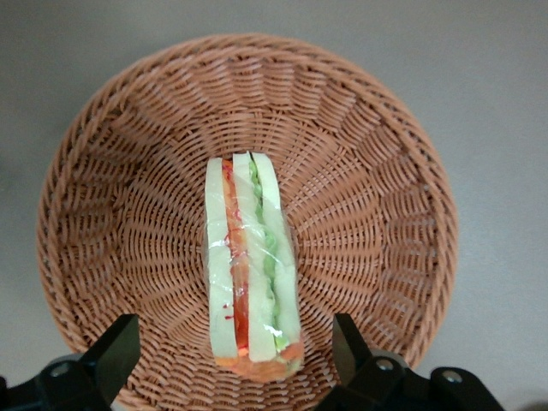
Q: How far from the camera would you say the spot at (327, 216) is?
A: 26.4 cm.
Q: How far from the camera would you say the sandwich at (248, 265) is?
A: 19.4 cm.
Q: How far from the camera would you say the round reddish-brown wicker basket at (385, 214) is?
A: 26.1 cm.
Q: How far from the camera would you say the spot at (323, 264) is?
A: 27.2 cm.
